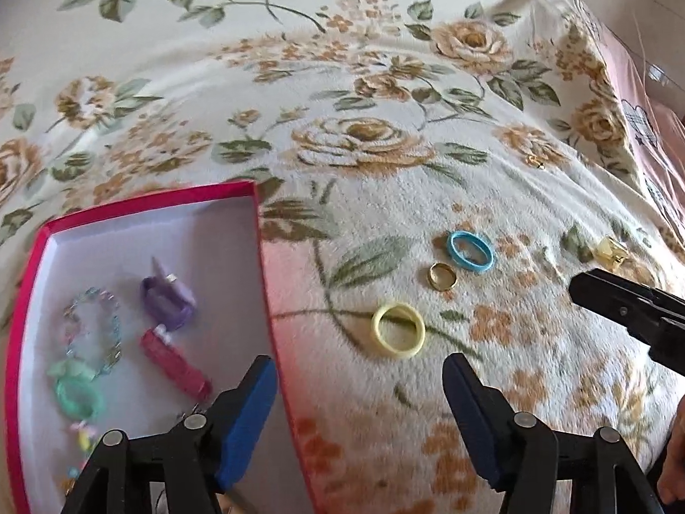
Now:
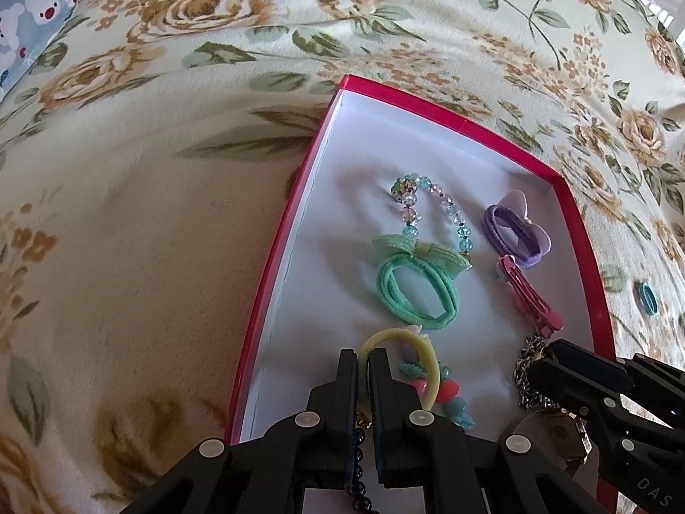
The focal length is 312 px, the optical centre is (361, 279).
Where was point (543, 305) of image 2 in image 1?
[184, 366]
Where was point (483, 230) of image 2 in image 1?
[143, 307]
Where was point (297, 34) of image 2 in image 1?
[54, 169]
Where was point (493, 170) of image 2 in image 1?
[173, 225]
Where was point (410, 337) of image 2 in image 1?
[73, 431]
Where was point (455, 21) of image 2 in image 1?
[188, 58]
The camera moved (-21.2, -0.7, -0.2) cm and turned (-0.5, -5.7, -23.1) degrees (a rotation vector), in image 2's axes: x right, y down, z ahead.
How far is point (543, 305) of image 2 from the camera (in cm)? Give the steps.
Same point in image 1: (184, 366)
Lens distortion: too large to triangulate
Depth ≈ 16.8 cm
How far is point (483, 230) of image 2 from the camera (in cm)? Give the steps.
Same point in image 1: (143, 307)
Lens distortion: too large to triangulate
Depth ≈ 19.5 cm
